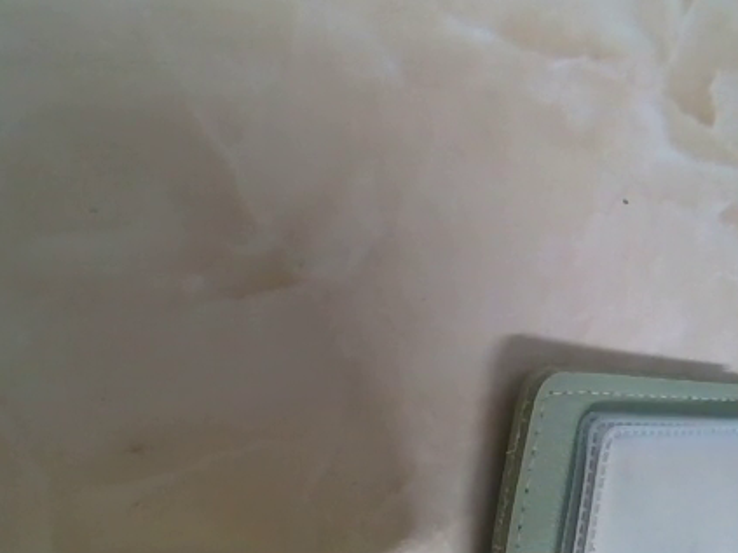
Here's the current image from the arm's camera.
Q1. What's the range from the camera to pixel <676, 400>, in centimetres? A rough figure will do.
A1. ~12 cm

Q2. Pixel <454, 386> — depth, in centimetres? A rough figure will do.
A2. ~10 cm

Q3. checking depth order, pixel <686, 23> or pixel <403, 409> nearer the camera?
A3. pixel <403, 409>

Q4. Is pixel <676, 452> further back in the scene than pixel <273, 241>?
A4. yep

Q5. Report the depth value at pixel <445, 30>. (in centimetres) A rough figure will do.
A5. ~10 cm

